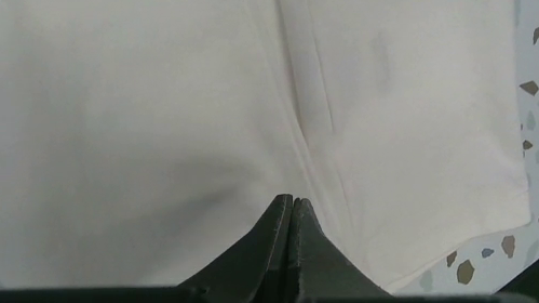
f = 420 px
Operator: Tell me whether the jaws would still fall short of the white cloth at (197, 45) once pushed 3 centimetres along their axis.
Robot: Yes.
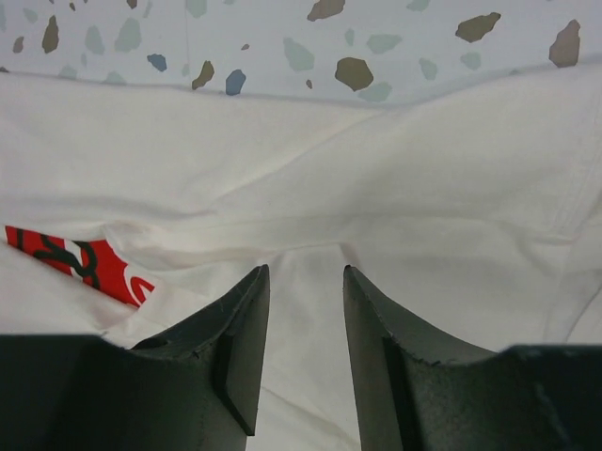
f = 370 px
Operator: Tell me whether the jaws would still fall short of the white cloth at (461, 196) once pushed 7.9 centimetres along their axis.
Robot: No.
